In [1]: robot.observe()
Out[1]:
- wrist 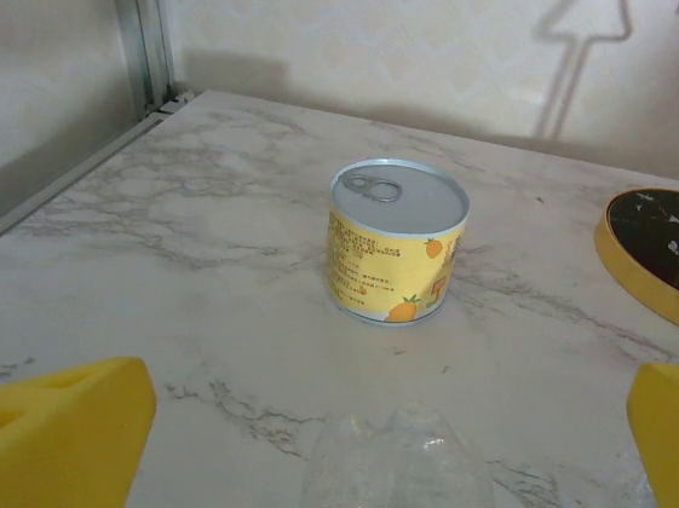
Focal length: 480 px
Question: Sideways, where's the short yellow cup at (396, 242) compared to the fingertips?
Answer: Right by 0.2 centimeters.

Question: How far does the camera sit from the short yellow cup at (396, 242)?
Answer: 22.7 centimeters.

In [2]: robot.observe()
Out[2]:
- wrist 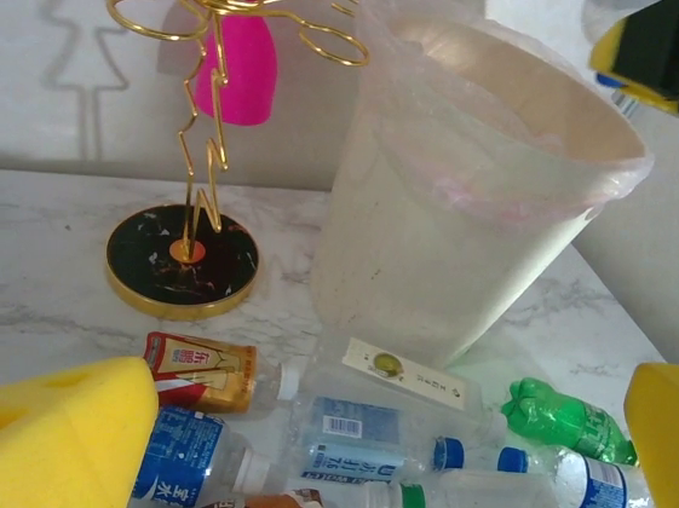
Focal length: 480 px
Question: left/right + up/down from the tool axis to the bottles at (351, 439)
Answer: Left by 3.2 centimeters, down by 25.8 centimeters.

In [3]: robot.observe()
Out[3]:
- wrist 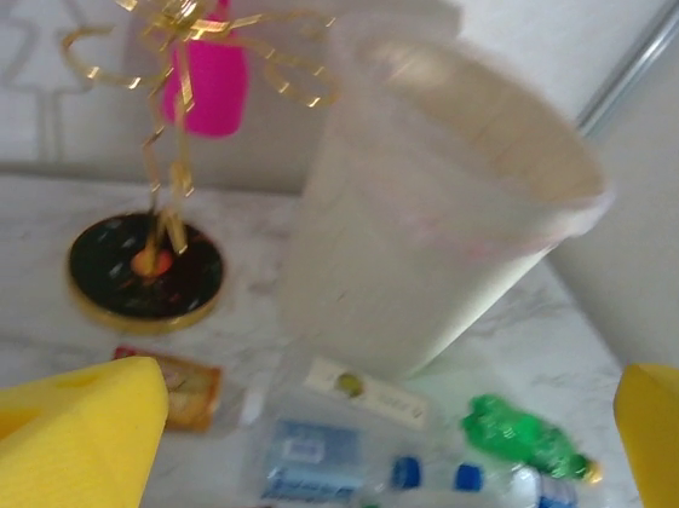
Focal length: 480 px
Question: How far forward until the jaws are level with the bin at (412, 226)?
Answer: 24.9 centimeters.

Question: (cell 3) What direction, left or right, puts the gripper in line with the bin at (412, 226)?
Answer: Right.

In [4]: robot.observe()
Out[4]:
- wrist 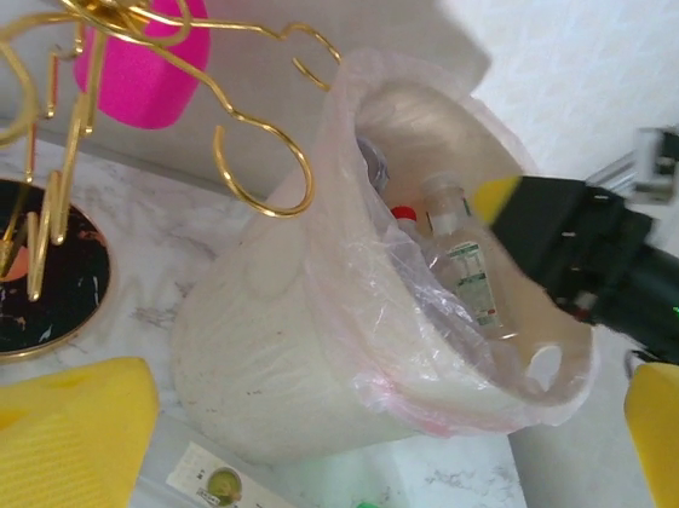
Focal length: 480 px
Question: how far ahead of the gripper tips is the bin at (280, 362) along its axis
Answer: 15.8 centimeters.

